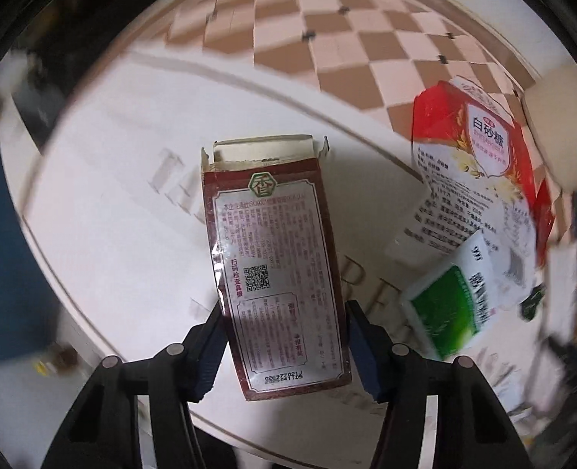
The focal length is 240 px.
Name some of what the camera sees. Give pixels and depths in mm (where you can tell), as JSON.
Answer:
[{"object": "flat dark-red printed carton", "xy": [274, 258], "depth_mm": 101}, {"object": "red sugar bag", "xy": [484, 143]}, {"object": "white countertop", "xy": [113, 212], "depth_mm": 159}]

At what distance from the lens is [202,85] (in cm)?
17.3

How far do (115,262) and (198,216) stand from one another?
8.8 cm

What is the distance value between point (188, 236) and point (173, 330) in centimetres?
7.4

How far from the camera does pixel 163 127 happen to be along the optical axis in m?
0.168

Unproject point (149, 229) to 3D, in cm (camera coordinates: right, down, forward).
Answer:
(-10.8, -0.4, 15.8)

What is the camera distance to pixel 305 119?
168mm

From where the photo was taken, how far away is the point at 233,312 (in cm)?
9.8

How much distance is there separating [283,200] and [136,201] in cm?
13.4

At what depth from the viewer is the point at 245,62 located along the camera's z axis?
0.581ft

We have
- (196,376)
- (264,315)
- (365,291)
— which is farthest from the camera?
(365,291)

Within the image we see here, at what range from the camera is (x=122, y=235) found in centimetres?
15.7

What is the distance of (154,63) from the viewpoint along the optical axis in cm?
17.7

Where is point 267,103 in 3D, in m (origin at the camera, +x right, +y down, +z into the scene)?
(-0.017, -0.108, 0.170)

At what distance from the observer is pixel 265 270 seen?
100 mm

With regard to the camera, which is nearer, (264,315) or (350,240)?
(264,315)

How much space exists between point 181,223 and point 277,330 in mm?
109

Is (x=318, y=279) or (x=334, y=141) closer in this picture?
(x=318, y=279)
